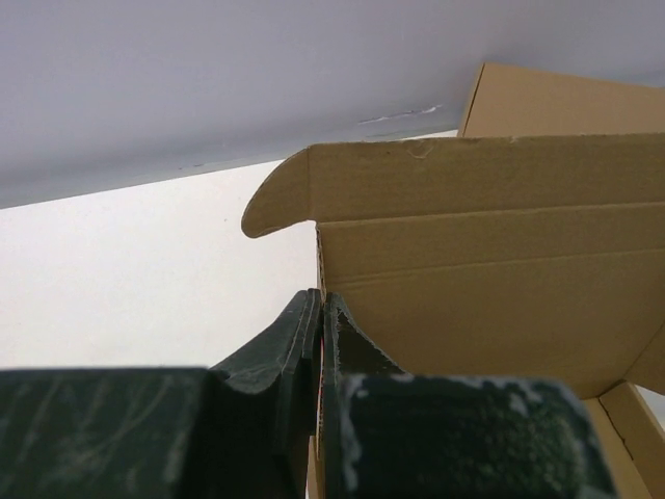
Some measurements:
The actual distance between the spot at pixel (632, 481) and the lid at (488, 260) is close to 19.6 centimetres.
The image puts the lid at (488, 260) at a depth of 17.1 centimetres.
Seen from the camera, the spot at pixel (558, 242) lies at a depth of 16.9 centimetres.
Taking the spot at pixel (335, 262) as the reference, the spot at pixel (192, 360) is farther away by 14.3 centimetres.
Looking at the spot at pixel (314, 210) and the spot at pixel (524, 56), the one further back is the spot at pixel (524, 56).
